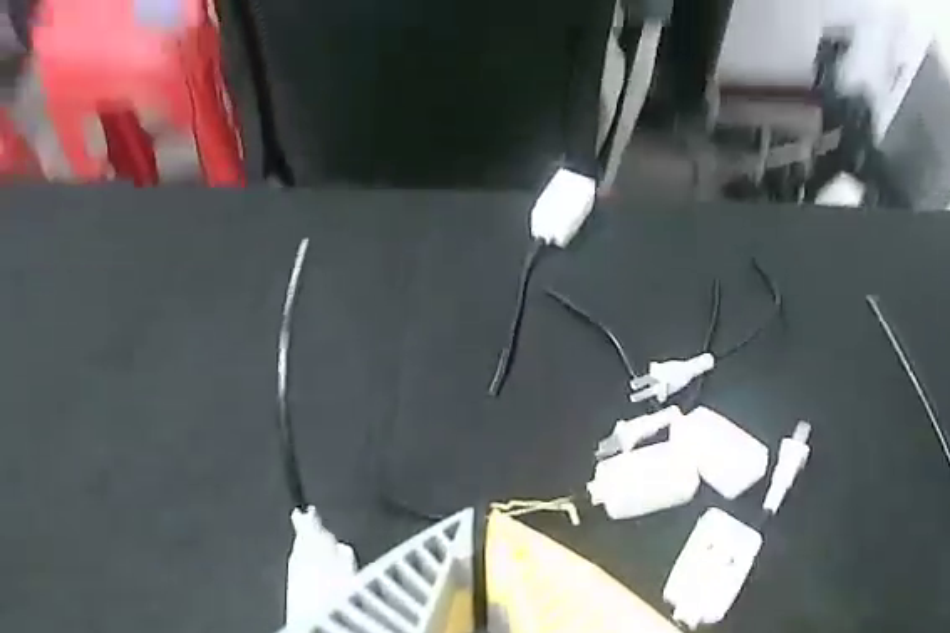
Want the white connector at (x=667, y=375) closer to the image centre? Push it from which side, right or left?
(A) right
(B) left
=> A
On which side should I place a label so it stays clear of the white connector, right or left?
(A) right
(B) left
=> B
